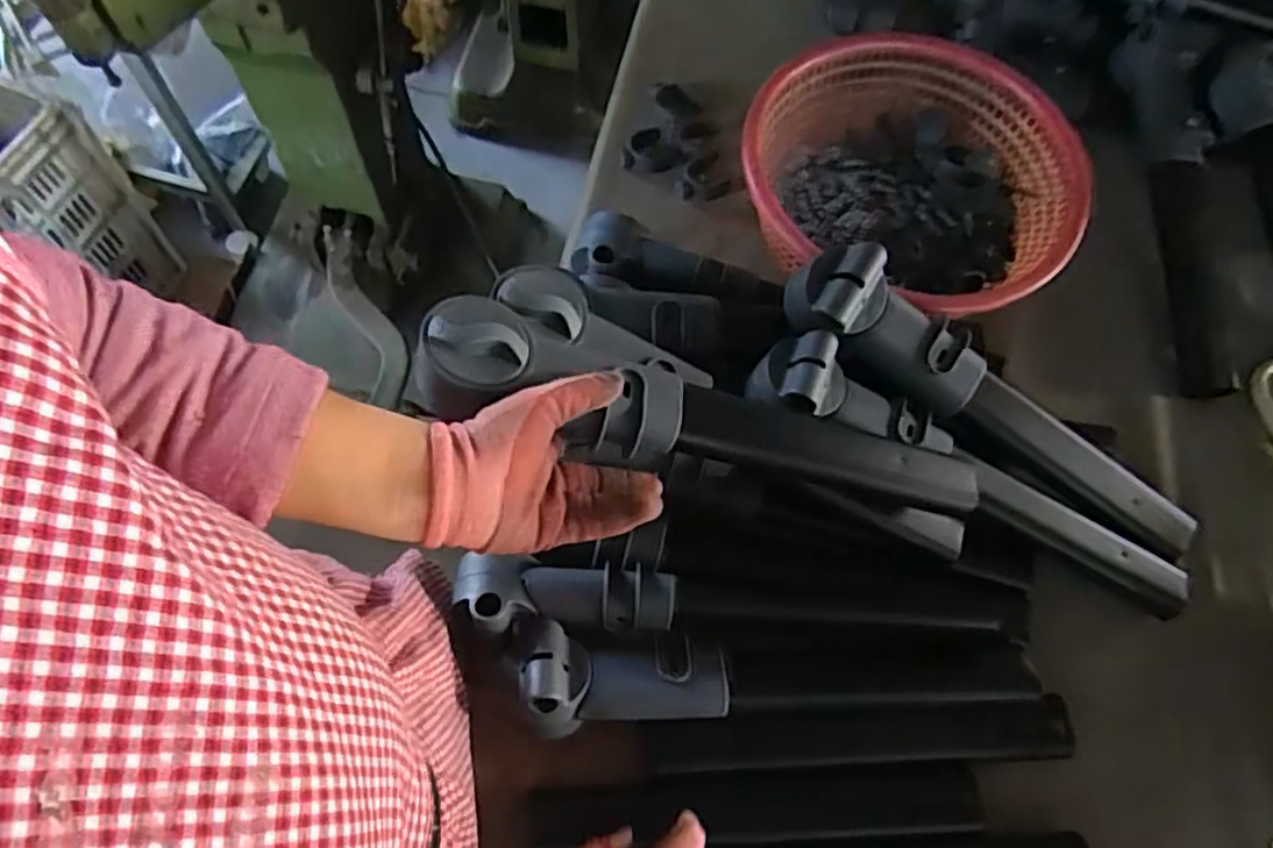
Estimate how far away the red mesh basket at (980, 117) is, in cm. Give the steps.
Opposite edges: (744, 174), (1094, 174)
True size ~ 33.0 cm
Size in pixels = 1094 - 744 = 350 px
Focal length ~ 750 px
Distance from the camera = focal length * true size / size in pixels = 750 * 33.0 / 350 = 70.7 cm
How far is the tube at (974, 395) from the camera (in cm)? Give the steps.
Opposite edges: (793, 275), (1195, 520)
True size ~ 37.7 cm
Size in pixels = sqrt((1195 - 793)**2 + (520 - 275)**2) = 471 px
Distance from the camera = focal length * true size / size in pixels = 750 * 37.7 / 471 = 60.0 cm
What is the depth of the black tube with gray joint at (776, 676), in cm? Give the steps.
Opposite edges: (516, 669), (1037, 698)
True size ~ 37.7 cm
Size in pixels = sqrt((1037 - 516)**2 + (698 - 669)**2) = 522 px
Distance from the camera = focal length * true size / size in pixels = 750 * 37.7 / 522 = 54.2 cm
